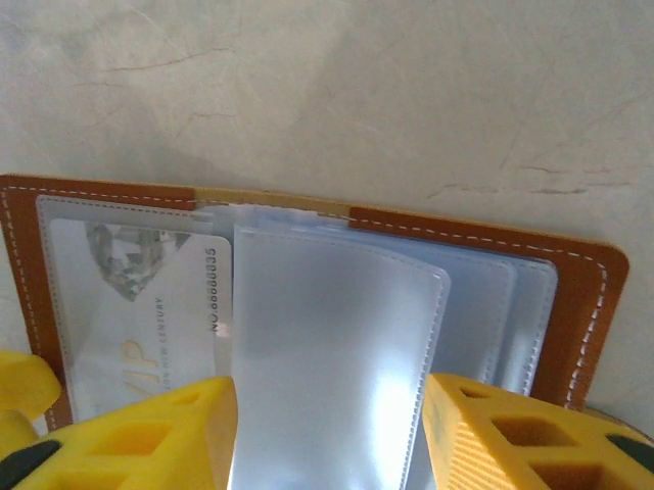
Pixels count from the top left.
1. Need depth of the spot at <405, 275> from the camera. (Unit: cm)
Around 9.8 cm.
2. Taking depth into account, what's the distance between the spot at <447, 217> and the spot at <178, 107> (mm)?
roughly 77 mm
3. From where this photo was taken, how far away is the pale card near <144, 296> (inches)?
The depth is 4.5 in.
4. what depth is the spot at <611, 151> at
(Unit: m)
About 0.080 m.
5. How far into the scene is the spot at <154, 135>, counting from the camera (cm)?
The camera is 11.5 cm from the spot at <154, 135>.
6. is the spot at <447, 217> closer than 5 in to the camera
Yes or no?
yes
